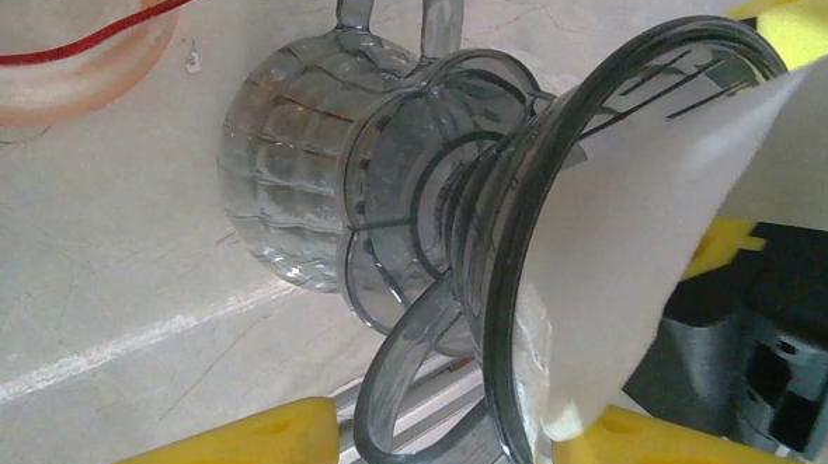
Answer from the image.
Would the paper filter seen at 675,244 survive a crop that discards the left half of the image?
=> Yes
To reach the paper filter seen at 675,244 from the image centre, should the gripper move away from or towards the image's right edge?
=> Towards
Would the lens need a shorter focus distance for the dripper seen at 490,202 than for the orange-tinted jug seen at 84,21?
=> Yes
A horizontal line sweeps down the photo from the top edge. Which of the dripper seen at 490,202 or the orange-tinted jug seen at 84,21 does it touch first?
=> The orange-tinted jug
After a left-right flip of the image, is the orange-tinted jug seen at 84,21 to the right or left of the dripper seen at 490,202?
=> Right
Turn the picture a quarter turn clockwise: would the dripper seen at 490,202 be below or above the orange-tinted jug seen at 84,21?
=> Below
